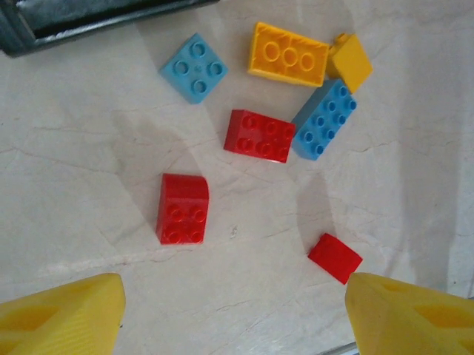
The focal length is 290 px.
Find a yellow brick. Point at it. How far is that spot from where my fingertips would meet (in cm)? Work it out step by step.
Where the fingertips would meet: pixel (235, 288), depth ≈ 9.3 cm
Yellow brick: pixel (284, 55), depth ≈ 21.4 cm
Ahead = object depth - fingertip depth = 21.4 - 9.3 = 12.1 cm
Right of the fingertips ≈ 3.7 cm
Down from the fingertips ≈ -12.6 cm
Total distance = √(ahead² + right² + down²) = √(12.1² + 3.7² + (-12.6)²) = 17.9 cm
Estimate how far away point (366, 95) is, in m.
0.278
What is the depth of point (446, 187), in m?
0.368
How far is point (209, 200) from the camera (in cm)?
23.1
